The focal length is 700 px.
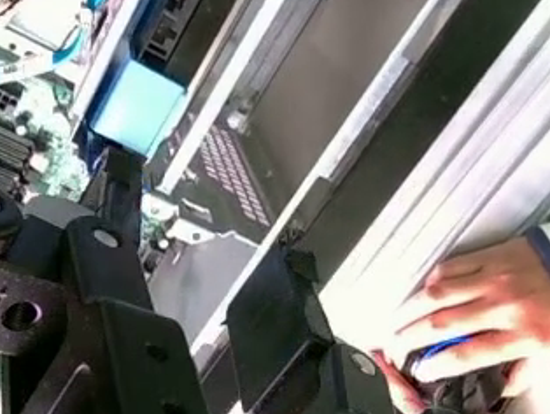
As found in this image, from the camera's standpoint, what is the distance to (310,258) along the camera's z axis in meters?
0.155

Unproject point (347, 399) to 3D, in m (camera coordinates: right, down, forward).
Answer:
(0.011, 0.030, 0.110)

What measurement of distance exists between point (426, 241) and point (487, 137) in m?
0.074

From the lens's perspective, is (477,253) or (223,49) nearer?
(223,49)

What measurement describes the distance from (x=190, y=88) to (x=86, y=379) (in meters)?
0.158

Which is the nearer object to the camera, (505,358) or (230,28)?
(230,28)

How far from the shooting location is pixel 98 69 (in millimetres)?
229

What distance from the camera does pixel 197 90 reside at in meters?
0.236

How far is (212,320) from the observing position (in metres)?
0.259

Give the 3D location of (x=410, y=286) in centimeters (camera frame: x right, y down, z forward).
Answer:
(9.0, 5.5, 48.6)

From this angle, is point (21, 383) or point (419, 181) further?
point (419, 181)

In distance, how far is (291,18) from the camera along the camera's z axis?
383 millimetres

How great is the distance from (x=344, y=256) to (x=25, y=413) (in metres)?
0.163

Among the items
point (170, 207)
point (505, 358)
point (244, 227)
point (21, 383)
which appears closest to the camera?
point (21, 383)

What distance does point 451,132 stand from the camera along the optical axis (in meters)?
0.440

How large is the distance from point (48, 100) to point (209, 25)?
0.535 ft

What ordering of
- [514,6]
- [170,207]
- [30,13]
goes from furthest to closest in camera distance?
[30,13] → [170,207] → [514,6]

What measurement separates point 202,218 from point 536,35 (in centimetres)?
25.8

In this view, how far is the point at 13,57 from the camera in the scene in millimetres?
348

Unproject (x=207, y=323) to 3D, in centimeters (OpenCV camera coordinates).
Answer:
(-2.6, 4.5, 26.3)

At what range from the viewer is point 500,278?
456 mm

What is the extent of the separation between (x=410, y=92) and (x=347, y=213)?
0.141 feet

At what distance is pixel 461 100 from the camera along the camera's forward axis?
0.231m
